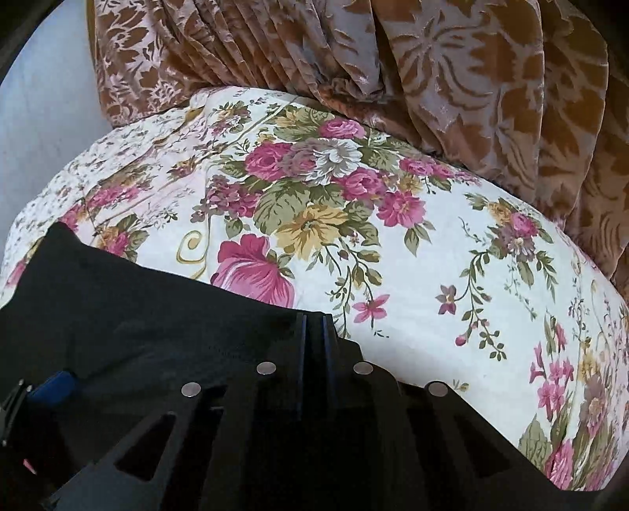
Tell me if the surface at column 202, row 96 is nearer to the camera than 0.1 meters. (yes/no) No
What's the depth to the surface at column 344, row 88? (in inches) 9.0 inches
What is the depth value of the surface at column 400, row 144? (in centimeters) 23.3 centimeters
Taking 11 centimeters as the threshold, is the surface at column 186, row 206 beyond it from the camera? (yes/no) Yes
